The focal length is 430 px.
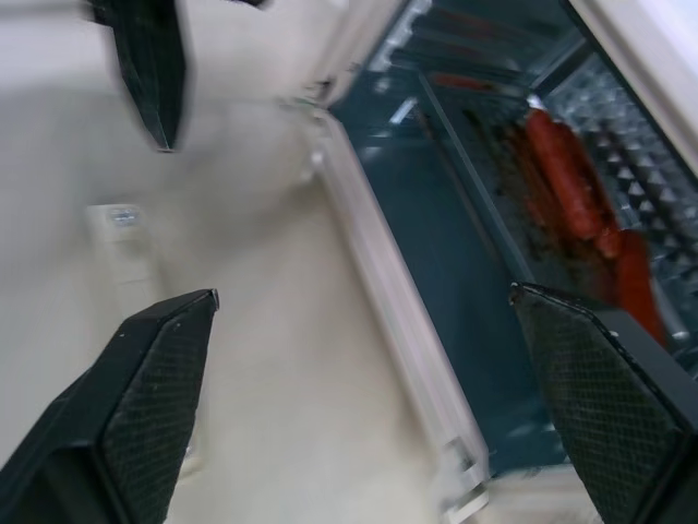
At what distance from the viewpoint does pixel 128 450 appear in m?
0.060

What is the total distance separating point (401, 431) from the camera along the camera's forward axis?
0.240 m

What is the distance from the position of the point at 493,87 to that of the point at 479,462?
0.840 ft

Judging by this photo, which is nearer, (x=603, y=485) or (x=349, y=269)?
(x=603, y=485)

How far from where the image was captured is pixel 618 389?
6.5cm

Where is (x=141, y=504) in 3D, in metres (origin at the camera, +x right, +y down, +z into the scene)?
(-0.030, 0.037, 0.064)

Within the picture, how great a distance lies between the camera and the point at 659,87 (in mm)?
128

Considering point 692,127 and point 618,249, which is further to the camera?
point 618,249

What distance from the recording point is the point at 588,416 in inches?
2.86

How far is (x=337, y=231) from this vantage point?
0.942 ft

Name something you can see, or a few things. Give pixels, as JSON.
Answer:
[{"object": "sausage tray", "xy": [513, 186]}]

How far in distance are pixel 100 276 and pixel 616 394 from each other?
21.1cm

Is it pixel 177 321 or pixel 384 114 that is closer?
pixel 177 321

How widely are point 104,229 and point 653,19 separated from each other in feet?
0.782

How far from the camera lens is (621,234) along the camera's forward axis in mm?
284

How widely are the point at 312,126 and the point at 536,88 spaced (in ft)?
0.621

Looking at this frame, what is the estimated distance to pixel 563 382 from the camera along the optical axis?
0.264ft

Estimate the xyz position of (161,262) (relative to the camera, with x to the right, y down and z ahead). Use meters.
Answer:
(-0.093, 0.001, 0.220)
